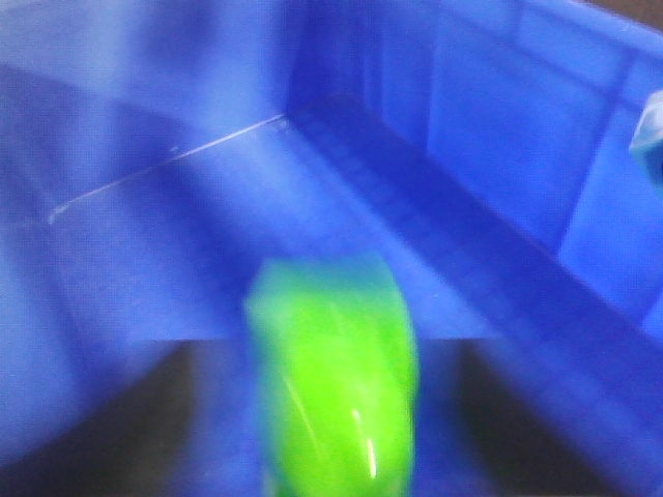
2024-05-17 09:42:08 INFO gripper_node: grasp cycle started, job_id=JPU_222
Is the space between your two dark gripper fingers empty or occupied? Occupied
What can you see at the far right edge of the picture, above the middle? It is part of a white and teal object, mostly cut off by the edge of the picture.
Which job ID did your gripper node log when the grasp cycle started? JPU_222
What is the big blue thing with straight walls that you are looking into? A plastic bin
which of the spot at pixel (345, 94) and the glossy rounded green block at (337, 383) does the camera see from farther away the spot at pixel (345, 94)
